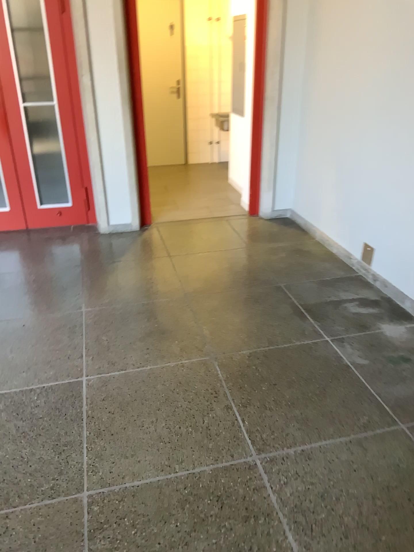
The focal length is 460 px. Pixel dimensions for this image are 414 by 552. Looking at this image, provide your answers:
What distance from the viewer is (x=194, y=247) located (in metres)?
3.81

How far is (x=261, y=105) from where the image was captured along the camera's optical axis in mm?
4074

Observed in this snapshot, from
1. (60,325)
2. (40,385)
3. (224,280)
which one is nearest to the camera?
(40,385)

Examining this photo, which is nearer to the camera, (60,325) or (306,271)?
(60,325)

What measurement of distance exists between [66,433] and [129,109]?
106 inches

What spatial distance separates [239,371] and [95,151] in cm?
247

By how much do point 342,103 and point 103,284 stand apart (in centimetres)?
217

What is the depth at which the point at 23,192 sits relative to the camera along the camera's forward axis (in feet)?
13.4

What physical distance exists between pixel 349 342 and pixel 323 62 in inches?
88.4

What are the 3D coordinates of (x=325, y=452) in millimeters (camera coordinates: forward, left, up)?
(1866, -486, -744)

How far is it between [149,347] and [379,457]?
1.28m

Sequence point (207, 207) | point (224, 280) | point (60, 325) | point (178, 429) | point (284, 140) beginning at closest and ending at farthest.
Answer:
point (178, 429) → point (60, 325) → point (224, 280) → point (284, 140) → point (207, 207)

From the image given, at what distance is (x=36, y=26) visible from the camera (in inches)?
143

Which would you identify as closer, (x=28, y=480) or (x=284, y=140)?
(x=28, y=480)

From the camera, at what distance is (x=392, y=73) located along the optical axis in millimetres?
2773

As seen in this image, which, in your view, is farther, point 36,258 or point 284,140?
point 284,140

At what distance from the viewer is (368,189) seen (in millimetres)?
3154

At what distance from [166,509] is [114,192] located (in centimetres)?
293

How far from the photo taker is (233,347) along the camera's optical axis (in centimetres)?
255

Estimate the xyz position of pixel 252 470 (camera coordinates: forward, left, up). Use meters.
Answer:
(1.80, -0.18, -0.79)

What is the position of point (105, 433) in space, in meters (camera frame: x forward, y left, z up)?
(1.99, 0.43, -0.71)

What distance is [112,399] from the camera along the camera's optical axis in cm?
218

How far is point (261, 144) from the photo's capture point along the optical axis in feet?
13.8
